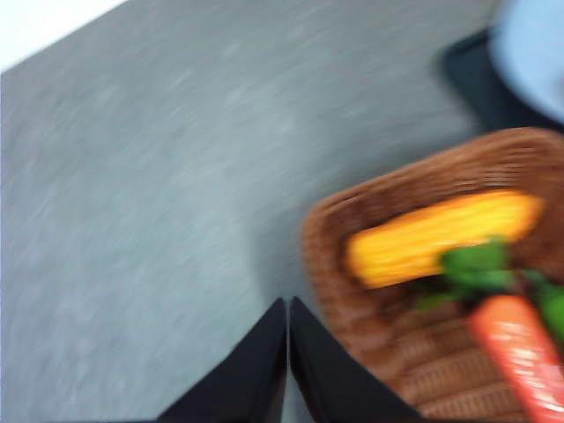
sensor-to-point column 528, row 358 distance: 24.4 centimeters
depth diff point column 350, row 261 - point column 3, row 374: -10.7 centimeters
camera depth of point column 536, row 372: 24.2 centimeters
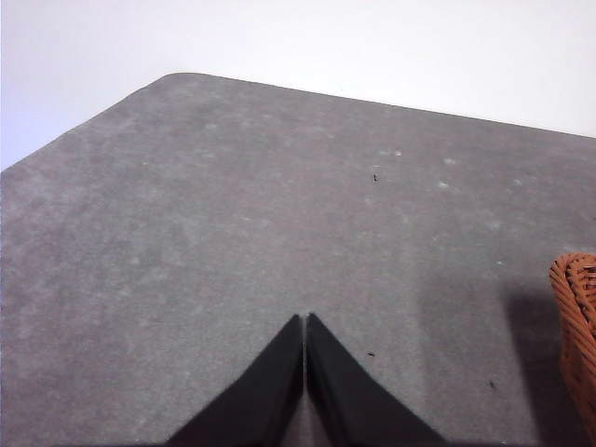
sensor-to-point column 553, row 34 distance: 63.5 centimeters
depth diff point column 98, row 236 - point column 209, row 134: -19.2 centimeters
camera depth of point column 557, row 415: 25.0 centimeters
